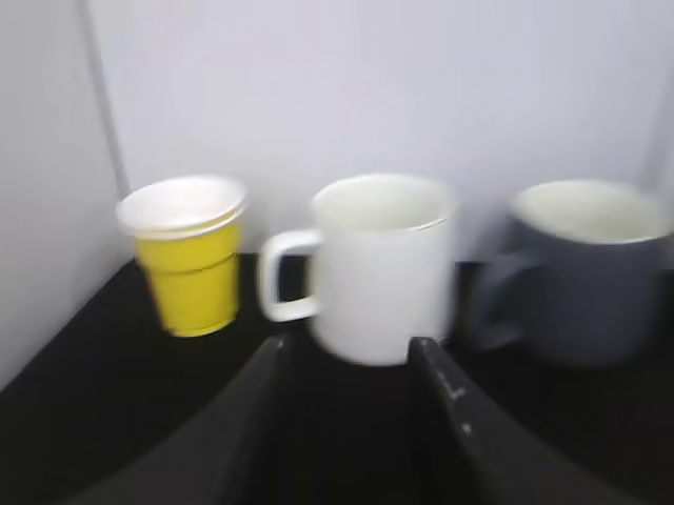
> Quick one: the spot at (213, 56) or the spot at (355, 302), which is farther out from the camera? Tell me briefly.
Looks like the spot at (213, 56).
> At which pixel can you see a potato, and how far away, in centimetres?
I don't see any potato in this image.
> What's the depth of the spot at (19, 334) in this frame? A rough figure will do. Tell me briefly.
It's roughly 42 centimetres from the lens.
